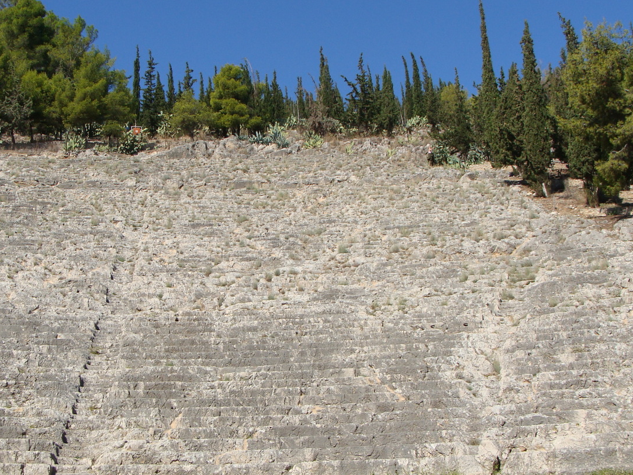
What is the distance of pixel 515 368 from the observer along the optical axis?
39.2ft

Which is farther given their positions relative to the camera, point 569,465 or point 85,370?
point 85,370

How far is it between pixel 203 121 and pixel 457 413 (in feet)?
73.4

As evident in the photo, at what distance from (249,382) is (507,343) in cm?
493

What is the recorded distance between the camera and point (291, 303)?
14897 mm

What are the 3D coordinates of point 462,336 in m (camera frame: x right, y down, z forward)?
(2.81, 1.94, 13.10)

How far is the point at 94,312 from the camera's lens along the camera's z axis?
14.1m

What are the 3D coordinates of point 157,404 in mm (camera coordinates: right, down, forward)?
(-2754, 2897, 11241)

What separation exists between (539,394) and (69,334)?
8.94 metres

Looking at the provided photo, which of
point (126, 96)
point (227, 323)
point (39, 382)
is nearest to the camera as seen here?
point (39, 382)

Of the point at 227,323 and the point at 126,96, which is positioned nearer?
the point at 227,323

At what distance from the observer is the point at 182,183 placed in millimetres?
22216

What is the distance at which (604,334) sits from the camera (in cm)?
1238

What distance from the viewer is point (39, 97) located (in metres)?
28.5

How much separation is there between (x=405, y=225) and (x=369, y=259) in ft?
7.75

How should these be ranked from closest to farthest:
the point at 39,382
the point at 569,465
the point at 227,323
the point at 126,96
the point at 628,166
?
the point at 569,465 < the point at 39,382 < the point at 227,323 < the point at 628,166 < the point at 126,96

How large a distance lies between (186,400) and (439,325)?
5.35 meters

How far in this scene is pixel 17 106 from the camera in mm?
26929

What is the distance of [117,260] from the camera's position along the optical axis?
16665mm

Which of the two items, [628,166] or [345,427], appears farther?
[628,166]

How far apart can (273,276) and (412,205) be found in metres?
6.07

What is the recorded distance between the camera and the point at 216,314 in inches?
568

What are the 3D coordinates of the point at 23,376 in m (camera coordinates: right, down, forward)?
(-5.30, 2.51, 11.59)
